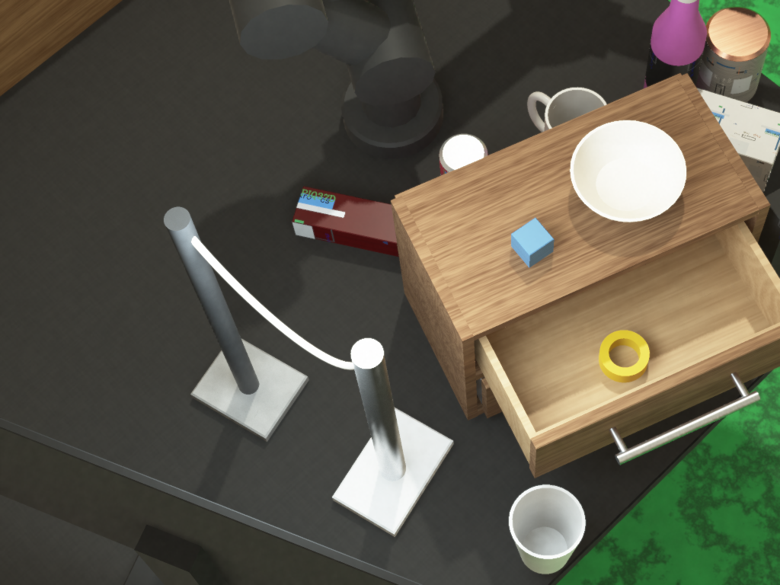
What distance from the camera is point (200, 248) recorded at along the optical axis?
1368 mm

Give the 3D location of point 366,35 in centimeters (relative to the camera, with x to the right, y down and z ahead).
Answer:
(-2.6, -27.5, 164.2)

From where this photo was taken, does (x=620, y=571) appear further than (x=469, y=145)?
Yes

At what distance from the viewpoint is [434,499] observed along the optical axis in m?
1.66

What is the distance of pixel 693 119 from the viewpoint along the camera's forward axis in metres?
1.56

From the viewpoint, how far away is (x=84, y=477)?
1.30 meters

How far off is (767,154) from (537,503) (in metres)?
0.48

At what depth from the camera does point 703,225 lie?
4.970 feet

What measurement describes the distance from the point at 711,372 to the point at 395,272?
43.3 cm

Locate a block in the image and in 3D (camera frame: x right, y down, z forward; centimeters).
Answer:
(532, 242), at (13.8, -4.8, 148.7)

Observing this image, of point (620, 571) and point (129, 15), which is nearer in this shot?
point (129, 15)

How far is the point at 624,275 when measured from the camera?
1.61 m

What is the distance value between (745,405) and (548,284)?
0.739 ft

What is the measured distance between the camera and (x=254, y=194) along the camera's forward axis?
1.82m

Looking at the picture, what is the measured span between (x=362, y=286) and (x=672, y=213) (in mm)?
403

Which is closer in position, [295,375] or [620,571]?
[295,375]

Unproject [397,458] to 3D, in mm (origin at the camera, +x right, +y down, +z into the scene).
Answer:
(8, 173, 1595)

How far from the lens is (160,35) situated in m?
1.93
